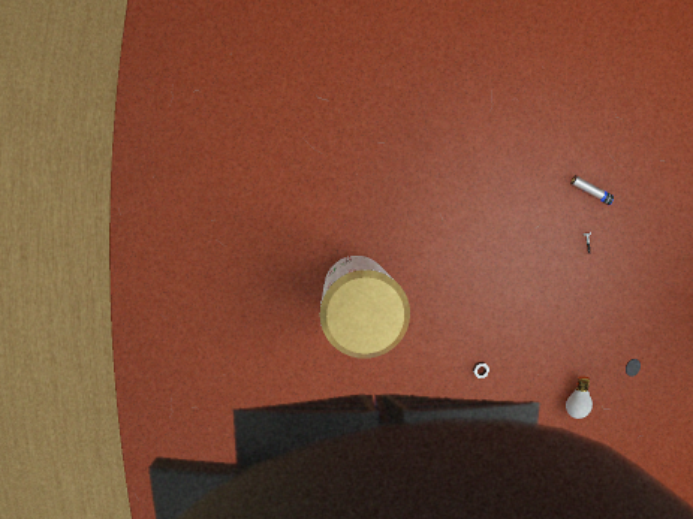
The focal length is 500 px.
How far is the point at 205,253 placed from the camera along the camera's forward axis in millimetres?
417

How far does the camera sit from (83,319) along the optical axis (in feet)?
4.272

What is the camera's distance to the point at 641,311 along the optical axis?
16.96 inches

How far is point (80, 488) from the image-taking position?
4.404 feet

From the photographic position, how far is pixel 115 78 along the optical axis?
125.3cm

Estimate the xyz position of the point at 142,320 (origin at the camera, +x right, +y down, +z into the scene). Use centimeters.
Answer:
(-18.1, 5.6, 42.1)

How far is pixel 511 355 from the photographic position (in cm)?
43.0

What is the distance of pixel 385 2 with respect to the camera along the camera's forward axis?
40.4 centimetres

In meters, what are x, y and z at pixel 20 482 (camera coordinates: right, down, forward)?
(-1.096, 0.774, 1.339)

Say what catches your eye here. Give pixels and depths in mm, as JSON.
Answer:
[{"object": "nut", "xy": [484, 373], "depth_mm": 426}, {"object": "can", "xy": [362, 308], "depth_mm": 288}, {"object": "bulb", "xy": [579, 400], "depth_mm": 414}, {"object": "coin", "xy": [632, 367], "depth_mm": 433}, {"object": "battery", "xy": [591, 190], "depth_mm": 411}]

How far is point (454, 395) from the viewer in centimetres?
43.2

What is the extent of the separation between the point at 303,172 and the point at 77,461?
1.417 m
